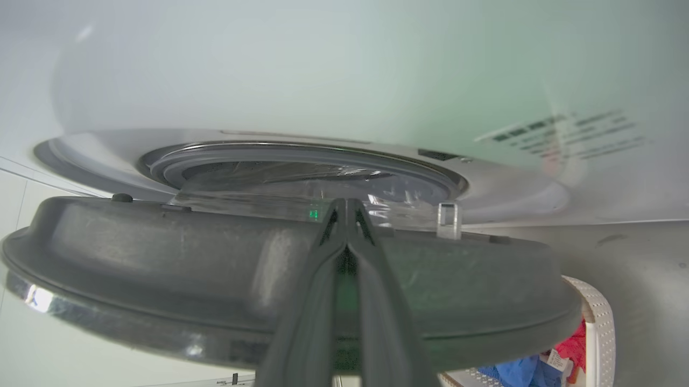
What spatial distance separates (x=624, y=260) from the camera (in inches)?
16.18

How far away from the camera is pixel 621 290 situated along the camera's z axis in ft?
1.341

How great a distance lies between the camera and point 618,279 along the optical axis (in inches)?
16.27

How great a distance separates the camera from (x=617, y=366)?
39.4cm

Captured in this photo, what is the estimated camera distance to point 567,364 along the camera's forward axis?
0.419 meters

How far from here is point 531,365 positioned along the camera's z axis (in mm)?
410

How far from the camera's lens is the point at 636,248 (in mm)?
400
